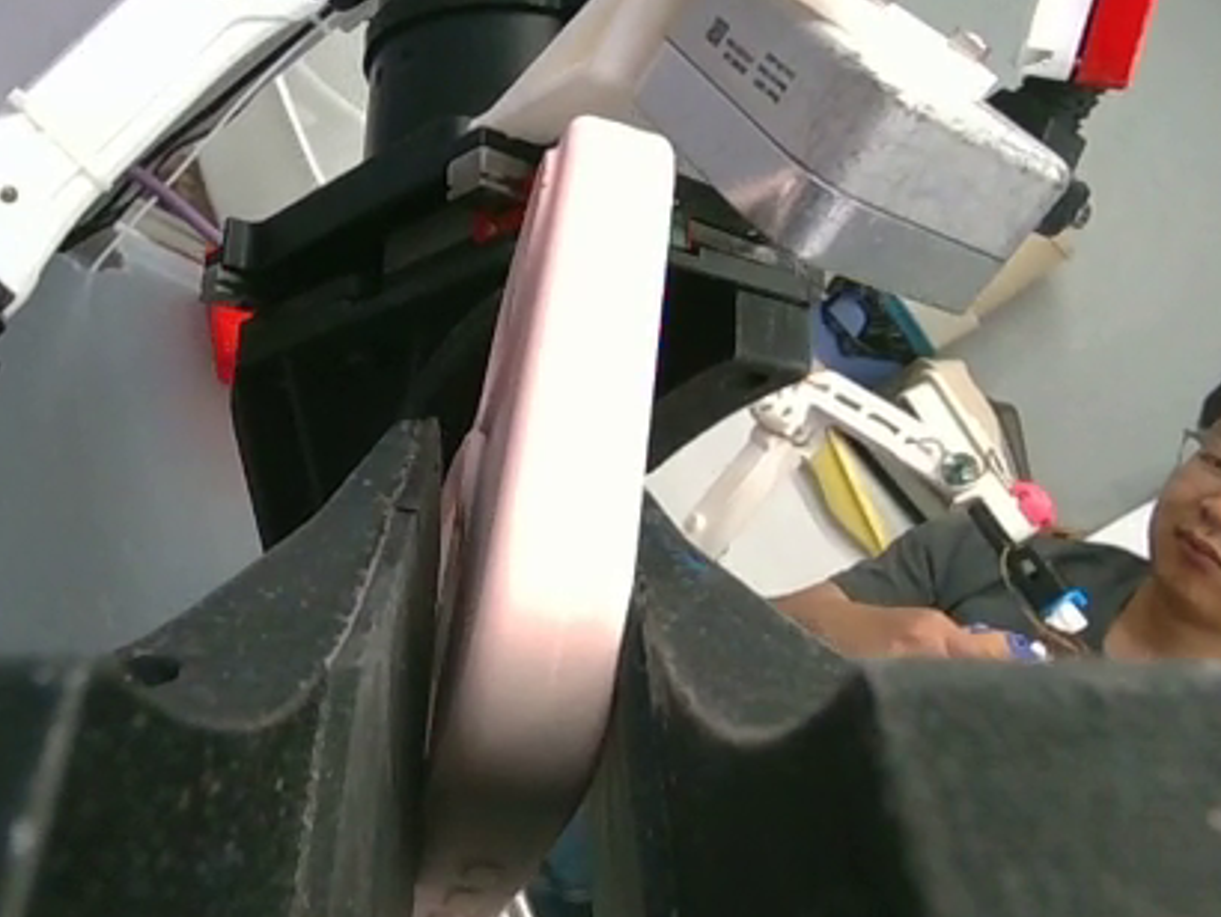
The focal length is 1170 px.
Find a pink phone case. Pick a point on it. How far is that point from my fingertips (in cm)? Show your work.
Where the fingertips would meet: pixel (502, 452), depth ≈ 14.9 cm
Pink phone case: pixel (549, 465), depth ≈ 9.5 cm
Ahead = object depth - fingertip depth = 9.5 - 14.9 = -5.4 cm
Right of the fingertips ≈ 0.4 cm
Down from the fingertips ≈ -0.6 cm
Straight-line distance = sqrt(ahead^2 + right^2 + down^2) = sqrt((-5.4)^2 + 0.4^2 + (-0.6)^2) = 5.4 cm
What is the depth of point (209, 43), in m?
0.479
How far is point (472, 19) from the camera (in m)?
0.215
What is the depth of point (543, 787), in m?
0.091
